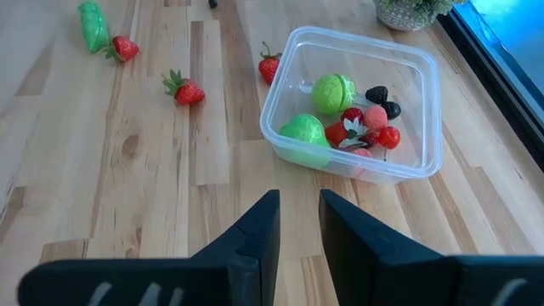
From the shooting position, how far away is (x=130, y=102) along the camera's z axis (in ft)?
1.086

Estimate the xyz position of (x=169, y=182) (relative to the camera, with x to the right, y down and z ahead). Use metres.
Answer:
(-0.109, 0.029, 0.286)

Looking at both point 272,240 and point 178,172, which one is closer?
point 272,240

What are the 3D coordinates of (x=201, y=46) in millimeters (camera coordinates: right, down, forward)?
(-103, -151, 385)

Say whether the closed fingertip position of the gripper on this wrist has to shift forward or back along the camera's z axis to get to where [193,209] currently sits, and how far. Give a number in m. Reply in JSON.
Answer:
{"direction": "forward", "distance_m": 0.166}

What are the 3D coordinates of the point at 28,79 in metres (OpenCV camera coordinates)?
(-0.303, -0.093, 0.337)

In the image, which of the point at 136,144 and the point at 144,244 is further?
the point at 136,144

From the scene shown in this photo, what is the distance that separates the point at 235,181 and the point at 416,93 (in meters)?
0.270

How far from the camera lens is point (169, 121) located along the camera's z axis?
0.322 meters

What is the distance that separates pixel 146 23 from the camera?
400 millimetres

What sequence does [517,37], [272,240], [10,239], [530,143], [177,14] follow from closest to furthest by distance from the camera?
1. [272,240]
2. [10,239]
3. [530,143]
4. [177,14]
5. [517,37]

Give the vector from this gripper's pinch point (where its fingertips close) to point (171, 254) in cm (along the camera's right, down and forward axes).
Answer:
(-10.6, 7.3, 14.4)

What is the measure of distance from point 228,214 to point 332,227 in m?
0.202

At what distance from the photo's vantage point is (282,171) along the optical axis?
30.2 centimetres

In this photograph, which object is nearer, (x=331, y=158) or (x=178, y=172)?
(x=331, y=158)

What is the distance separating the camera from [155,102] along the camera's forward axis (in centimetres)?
33.4

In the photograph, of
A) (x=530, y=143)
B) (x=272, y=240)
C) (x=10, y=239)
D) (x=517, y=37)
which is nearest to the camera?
(x=272, y=240)

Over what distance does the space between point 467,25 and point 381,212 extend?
0.380m

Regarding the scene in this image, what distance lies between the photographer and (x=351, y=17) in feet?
1.452

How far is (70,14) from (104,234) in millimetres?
343

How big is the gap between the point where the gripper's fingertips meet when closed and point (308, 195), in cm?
18.5

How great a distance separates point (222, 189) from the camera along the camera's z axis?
0.941ft

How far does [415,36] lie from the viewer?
0.437 metres

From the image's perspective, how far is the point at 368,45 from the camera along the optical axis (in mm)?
329

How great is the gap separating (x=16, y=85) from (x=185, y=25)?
221 millimetres

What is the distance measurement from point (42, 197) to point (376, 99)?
1.237 feet

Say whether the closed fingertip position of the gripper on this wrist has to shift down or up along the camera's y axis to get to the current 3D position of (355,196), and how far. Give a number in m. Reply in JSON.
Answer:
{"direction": "down", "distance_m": 0.026}
